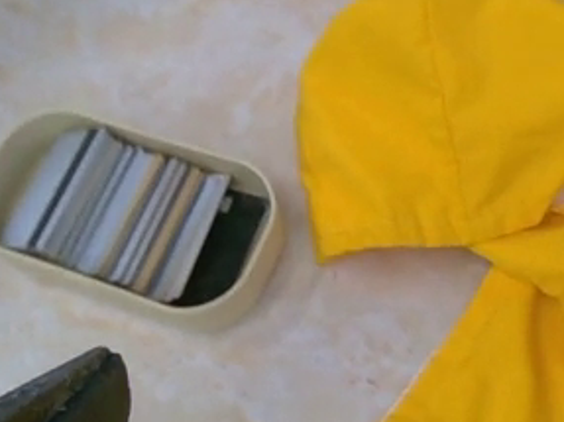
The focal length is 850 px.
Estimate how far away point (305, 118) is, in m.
0.520
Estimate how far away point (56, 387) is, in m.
0.117
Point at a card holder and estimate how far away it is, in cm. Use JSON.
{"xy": [232, 267], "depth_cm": 51.3}
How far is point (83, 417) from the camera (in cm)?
12.5
